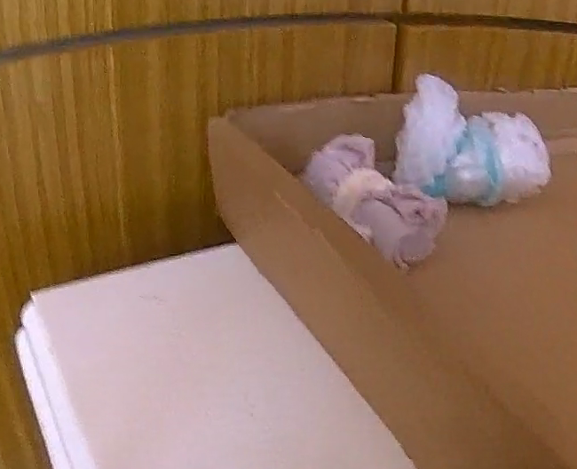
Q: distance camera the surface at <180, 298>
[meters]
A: 0.248
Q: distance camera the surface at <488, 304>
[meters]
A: 0.251
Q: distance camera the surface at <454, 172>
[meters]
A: 0.294
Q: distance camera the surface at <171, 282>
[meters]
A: 0.256
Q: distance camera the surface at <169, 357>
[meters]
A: 0.220
